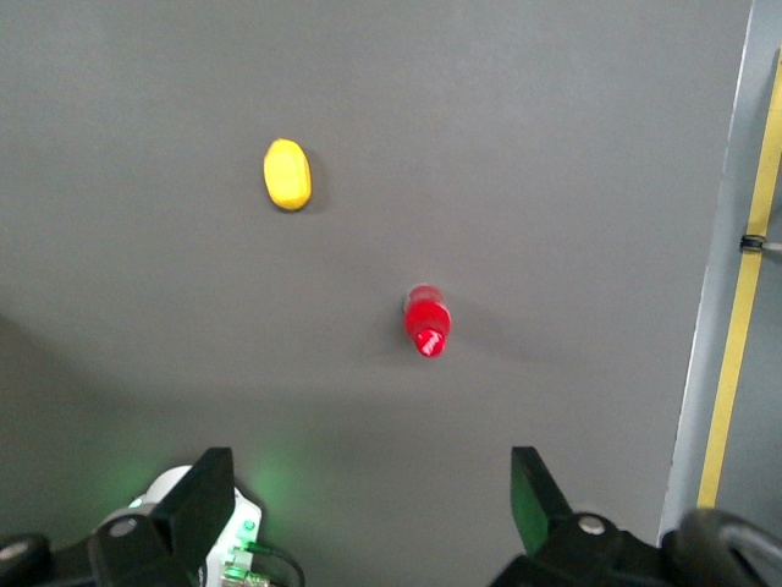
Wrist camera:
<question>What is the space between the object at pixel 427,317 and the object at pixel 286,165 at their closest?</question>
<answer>6 inches</answer>
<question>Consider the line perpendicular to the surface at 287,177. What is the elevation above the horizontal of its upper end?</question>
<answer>80 degrees</answer>
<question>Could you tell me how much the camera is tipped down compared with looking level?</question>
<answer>80 degrees</answer>
